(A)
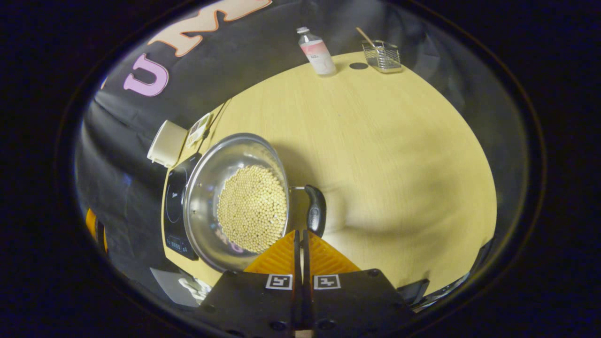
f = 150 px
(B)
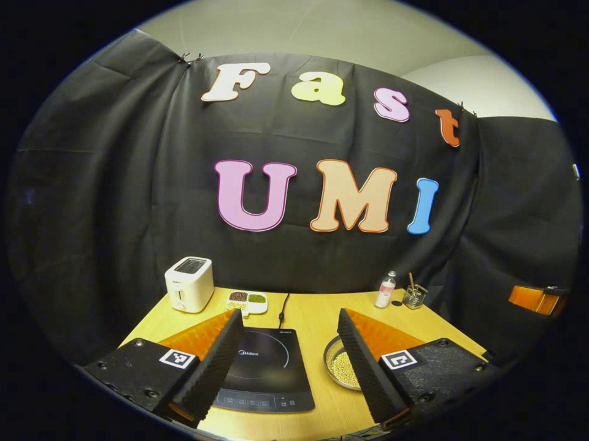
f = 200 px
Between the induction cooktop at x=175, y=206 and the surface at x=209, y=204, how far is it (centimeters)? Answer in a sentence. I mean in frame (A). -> The segment joining the surface at x=209, y=204 and the induction cooktop at x=175, y=206 has a length of 19.0 cm.
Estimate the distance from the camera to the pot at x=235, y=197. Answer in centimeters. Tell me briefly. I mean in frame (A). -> The pot at x=235, y=197 is at a depth of 28.1 cm.
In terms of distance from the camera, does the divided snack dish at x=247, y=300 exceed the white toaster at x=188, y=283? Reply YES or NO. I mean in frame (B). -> YES
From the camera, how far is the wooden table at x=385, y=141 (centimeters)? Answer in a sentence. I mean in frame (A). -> From the lens, the wooden table at x=385, y=141 is about 21.4 cm away.
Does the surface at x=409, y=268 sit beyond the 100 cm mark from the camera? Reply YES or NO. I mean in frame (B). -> NO
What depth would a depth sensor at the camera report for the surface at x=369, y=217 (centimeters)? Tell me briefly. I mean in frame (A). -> The surface at x=369, y=217 is at a depth of 18.7 cm.
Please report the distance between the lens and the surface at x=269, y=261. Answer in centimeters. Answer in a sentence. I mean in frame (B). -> The camera is separated from the surface at x=269, y=261 by 71.5 cm.
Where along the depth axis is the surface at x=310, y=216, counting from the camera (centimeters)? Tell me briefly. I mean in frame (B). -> The surface at x=310, y=216 is at a depth of 69.2 cm.
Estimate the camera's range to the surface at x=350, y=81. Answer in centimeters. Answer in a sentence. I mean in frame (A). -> Relative to the camera, the surface at x=350, y=81 sits at a depth of 29.6 cm.
